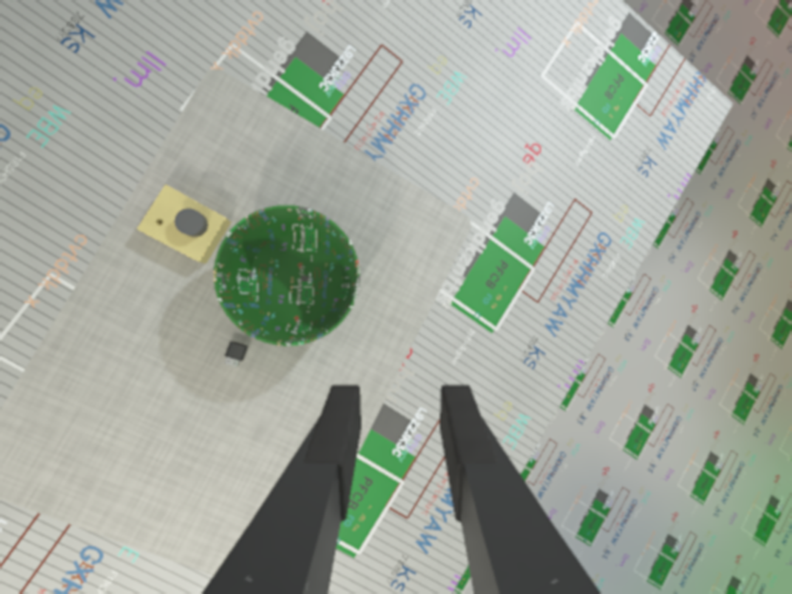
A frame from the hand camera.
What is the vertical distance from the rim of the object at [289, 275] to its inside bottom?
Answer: Approximately 7.1cm
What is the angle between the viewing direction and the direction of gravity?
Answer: Approximately 10°
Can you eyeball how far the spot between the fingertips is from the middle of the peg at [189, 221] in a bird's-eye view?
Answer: Approximately 20.9cm
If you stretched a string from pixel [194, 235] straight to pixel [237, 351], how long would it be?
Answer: Approximately 13.6cm
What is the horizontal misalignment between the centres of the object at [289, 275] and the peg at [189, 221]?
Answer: Approximately 12.3cm
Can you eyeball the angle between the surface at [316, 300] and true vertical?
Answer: Approximately 90°
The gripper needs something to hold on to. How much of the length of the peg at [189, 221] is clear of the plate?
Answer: Approximately 1.5cm
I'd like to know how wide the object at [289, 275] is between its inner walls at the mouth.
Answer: Approximately 13.4cm
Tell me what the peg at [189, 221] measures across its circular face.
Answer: Approximately 2.9cm
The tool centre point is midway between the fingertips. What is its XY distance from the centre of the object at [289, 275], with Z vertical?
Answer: Approximately 8.8cm
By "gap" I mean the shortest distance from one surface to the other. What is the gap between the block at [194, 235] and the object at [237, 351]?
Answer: Approximately 9.4cm
